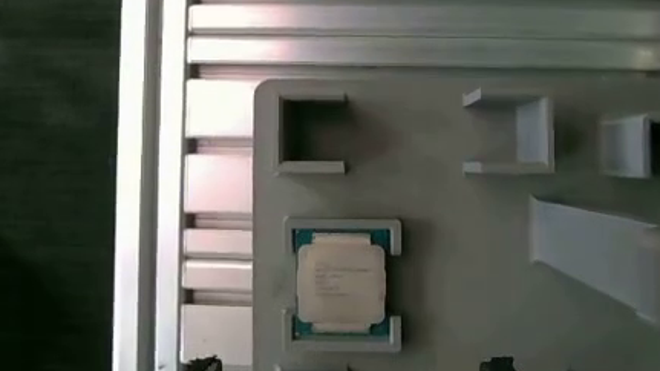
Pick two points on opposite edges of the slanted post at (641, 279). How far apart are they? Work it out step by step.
Real size ≈ 2.7 cm
Edge pixels: (636, 313), (650, 224)
Apparent size = √((650 − 636)² + (313 − 224)²) = 90 px
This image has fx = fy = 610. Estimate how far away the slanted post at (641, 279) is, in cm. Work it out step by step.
Depth = focal length × real size / apparent size = 610 × 2.7 / 90 = 18.3 cm
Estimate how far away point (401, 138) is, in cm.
31.2
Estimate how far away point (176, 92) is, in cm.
32.5
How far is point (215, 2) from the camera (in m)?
0.328
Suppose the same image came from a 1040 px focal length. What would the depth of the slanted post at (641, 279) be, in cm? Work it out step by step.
Depth = focal length × real size / apparent size = 1040 × 2.7 / 90 = 31.2 cm
